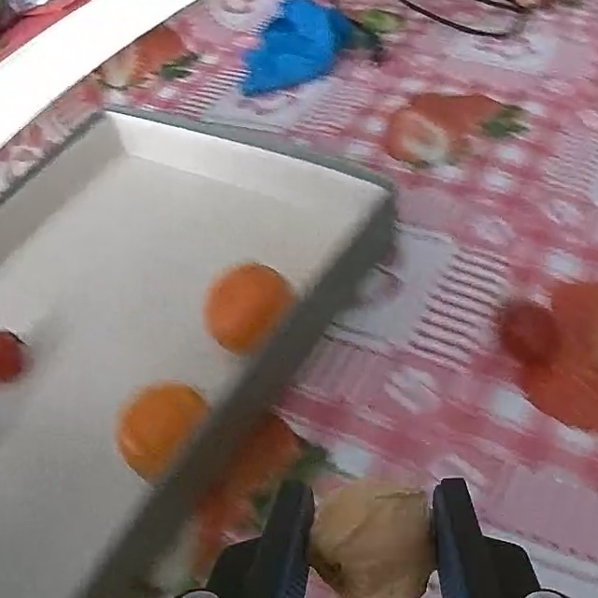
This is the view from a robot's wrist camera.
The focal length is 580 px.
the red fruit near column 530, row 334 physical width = 2.4 cm
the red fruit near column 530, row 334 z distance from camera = 20.9 cm
